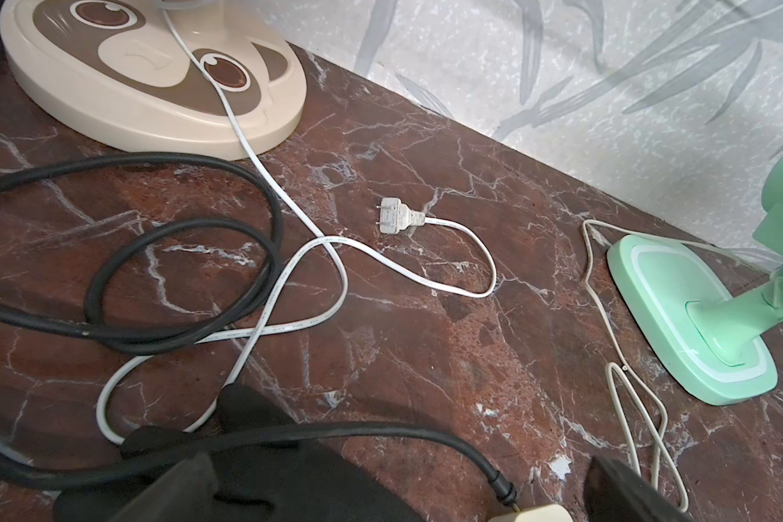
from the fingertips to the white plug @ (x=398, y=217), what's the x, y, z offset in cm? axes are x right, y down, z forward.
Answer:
(0.0, -8.2, 23.2)
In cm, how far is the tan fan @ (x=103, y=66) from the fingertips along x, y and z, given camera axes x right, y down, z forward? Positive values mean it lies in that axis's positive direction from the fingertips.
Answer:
(-20.7, -17.6, 18.0)
